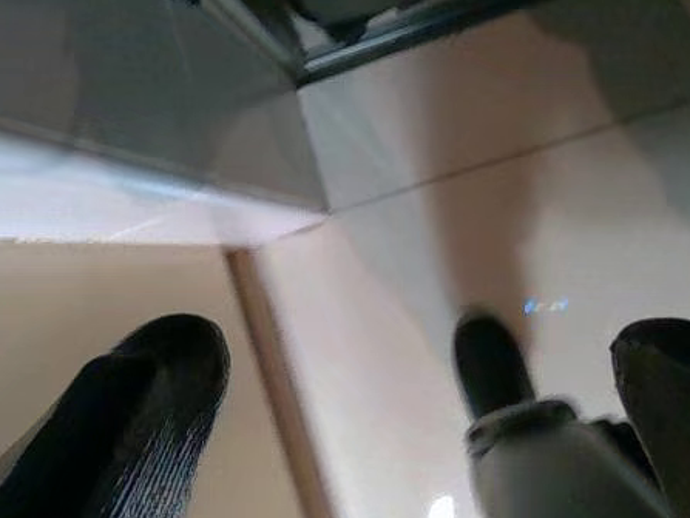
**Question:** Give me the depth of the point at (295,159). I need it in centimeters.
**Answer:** 56.4 cm.

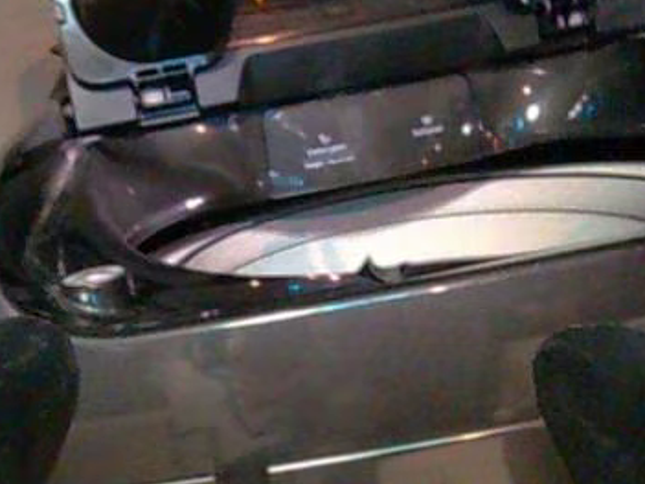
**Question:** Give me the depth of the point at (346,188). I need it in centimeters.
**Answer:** 65.1 cm.

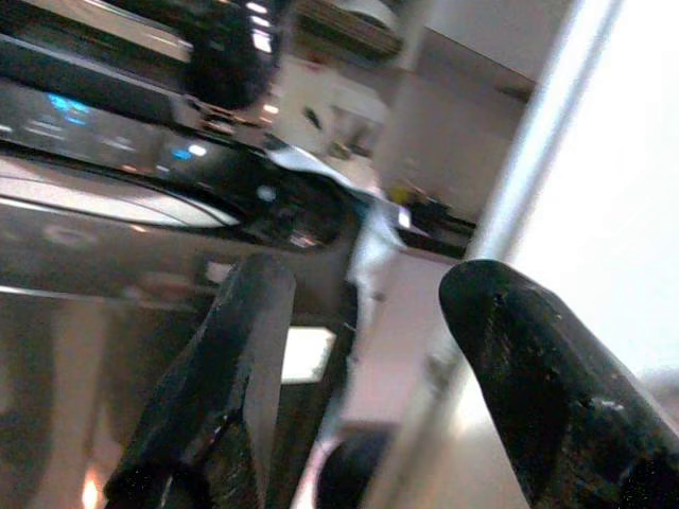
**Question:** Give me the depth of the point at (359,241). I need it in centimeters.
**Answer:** 32.5 cm.

